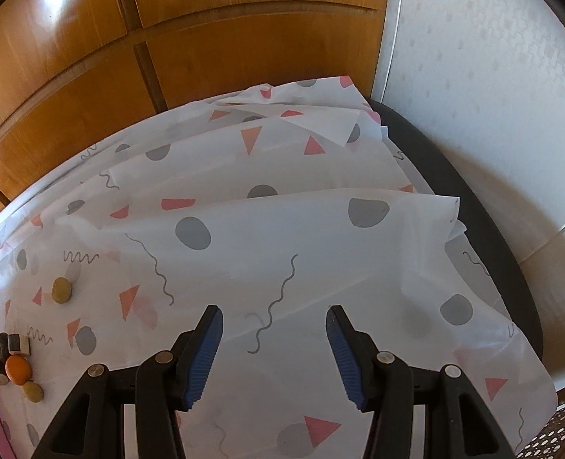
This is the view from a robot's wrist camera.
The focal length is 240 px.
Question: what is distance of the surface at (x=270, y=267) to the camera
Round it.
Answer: 19 centimeters

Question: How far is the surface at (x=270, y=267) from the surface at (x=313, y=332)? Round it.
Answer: 6 centimeters

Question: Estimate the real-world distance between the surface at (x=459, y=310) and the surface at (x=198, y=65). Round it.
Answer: 41 centimeters

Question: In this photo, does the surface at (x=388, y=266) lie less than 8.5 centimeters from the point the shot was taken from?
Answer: no

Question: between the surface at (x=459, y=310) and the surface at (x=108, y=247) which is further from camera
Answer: the surface at (x=108, y=247)

